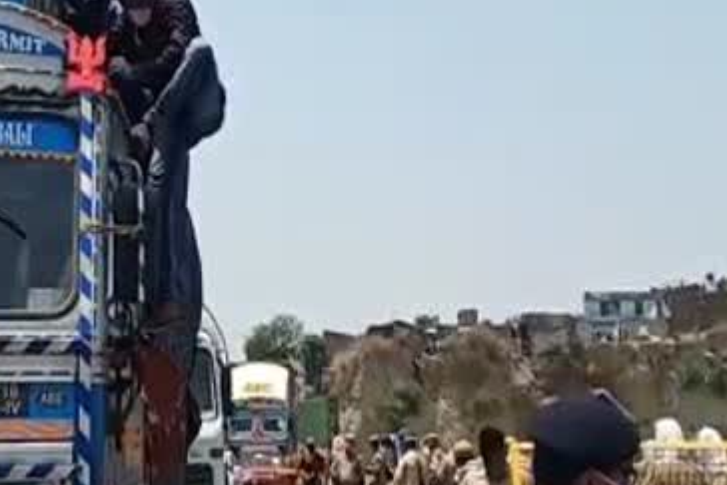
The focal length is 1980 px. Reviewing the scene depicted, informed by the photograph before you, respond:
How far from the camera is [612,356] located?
61935mm

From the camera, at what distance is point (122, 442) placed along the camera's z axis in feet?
28.1

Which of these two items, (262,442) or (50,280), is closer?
(50,280)

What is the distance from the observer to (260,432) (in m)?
49.9

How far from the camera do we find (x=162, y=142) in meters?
10.3

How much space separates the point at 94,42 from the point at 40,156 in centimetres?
59

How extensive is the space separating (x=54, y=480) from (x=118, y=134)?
2.08 metres

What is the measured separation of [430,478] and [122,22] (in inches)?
605

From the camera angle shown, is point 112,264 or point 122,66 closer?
point 112,264

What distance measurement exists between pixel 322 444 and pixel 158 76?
145 feet

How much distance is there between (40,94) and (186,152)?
9.64 ft

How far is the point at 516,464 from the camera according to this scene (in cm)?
929

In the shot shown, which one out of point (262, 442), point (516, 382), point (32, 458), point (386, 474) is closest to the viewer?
point (32, 458)

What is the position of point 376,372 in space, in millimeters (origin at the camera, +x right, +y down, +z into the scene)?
(464, 4751, 72689)

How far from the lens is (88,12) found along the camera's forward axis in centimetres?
1074

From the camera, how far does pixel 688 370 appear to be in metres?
61.5

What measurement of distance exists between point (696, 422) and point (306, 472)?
2287 centimetres

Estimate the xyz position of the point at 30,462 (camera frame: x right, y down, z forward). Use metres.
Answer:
(-1.21, 0.80, 7.16)

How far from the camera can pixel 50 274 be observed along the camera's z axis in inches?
302

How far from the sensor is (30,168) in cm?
780

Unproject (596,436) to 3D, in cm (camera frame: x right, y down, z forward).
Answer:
(52, 43, 450)

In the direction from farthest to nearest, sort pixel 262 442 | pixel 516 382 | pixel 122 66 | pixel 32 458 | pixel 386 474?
pixel 516 382 > pixel 262 442 > pixel 386 474 > pixel 122 66 > pixel 32 458

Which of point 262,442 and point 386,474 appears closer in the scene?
point 386,474
